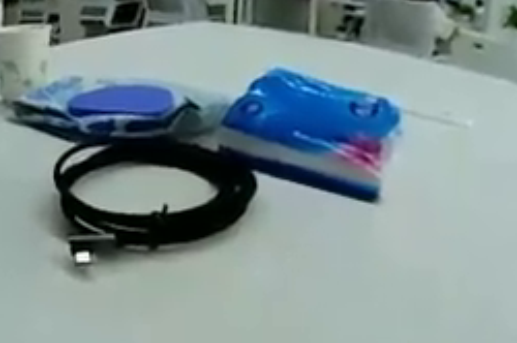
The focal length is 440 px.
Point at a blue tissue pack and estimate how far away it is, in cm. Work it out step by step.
Location: (307, 131)
Opposite edges: (231, 108), (388, 153)
Size in the image = √((388 − 231)² + (153 − 108)²) = 163 px
Actual size ≈ 12.4 cm
Depth = focal length × actual size ÷ size in the image = 440 × 12.4 ÷ 163 = 33.5 cm
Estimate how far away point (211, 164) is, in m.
0.32
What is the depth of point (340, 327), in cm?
18.4
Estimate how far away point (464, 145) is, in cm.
41.7
